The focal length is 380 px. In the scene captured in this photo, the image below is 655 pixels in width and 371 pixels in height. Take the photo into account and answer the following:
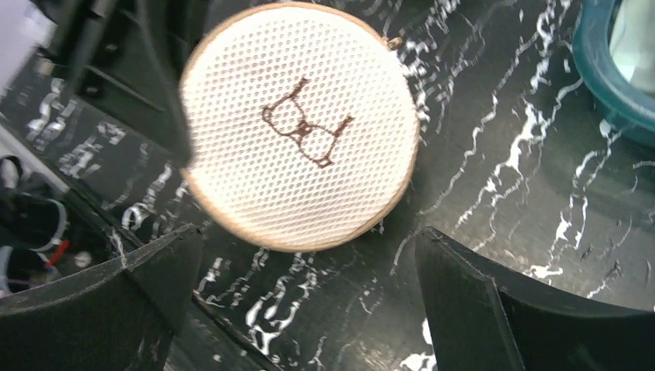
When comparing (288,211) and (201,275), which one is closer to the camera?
(288,211)

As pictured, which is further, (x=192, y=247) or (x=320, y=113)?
(x=320, y=113)

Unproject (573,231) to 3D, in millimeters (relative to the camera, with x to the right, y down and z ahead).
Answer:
(200, 37, 308)

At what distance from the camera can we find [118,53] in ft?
0.749

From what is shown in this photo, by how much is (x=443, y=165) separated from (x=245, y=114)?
198 mm

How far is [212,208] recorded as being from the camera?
0.249 metres

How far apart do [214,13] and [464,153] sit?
0.372 m

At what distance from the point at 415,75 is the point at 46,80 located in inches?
21.74

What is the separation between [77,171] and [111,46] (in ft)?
1.147

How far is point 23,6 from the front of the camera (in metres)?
0.577

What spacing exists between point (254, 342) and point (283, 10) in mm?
293

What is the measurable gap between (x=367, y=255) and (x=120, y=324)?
0.281 m

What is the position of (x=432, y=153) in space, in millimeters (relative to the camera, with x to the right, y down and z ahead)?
(100, -30, 361)

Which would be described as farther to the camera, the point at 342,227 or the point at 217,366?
the point at 217,366

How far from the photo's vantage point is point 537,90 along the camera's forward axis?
34.8 cm

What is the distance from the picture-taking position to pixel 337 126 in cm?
24.7

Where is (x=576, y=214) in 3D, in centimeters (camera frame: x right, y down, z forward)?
(20.5, 2.4, 31.1)

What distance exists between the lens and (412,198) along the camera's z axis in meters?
0.355

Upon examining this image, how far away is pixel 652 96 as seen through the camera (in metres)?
0.286

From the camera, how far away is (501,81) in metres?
0.360

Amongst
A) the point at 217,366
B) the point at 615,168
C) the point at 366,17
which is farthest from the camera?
the point at 366,17

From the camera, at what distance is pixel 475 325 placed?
3.54 inches

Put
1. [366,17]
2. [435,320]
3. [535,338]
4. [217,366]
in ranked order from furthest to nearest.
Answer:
[366,17], [217,366], [435,320], [535,338]
